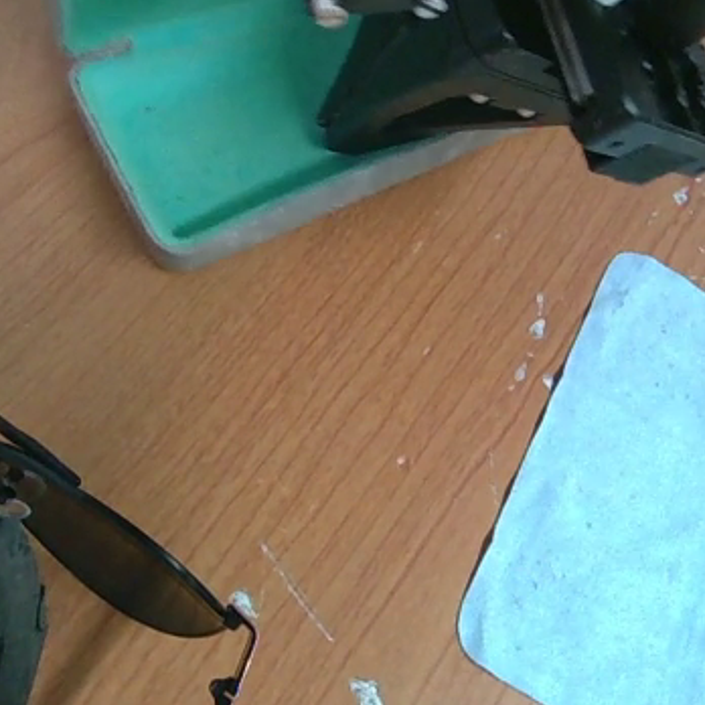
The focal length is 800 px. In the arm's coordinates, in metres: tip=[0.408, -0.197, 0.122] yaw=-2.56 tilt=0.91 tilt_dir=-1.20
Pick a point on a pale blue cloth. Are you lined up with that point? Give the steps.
Pale blue cloth: at (689, 422)
Where the gripper would land if lowered straight down: (268, 612)
Gap right in the image ≈ 0.128 m
Gap up in the image ≈ 0.056 m
Image right, in the arm's axes = (cos(yaw), sin(yaw)) = (cos(-2.56), sin(-2.56)) = (-0.836, -0.549)
Image up, in the arm's axes = (-sin(yaw), cos(yaw)) = (0.549, -0.836)
Move = gap right × image right + gap up × image up = 0.128 × (-0.836, -0.549) + 0.056 × (0.549, -0.836) = (-0.076, -0.117) m
New position = tip + move = (0.408, -0.197) + (-0.076, -0.117) = (0.332, -0.314) m
Length of the move = √((-0.076)² + (-0.117)²) = 0.140 m
Lined up (within 0.02 m)? 0.140 ≥ 0.02, so no
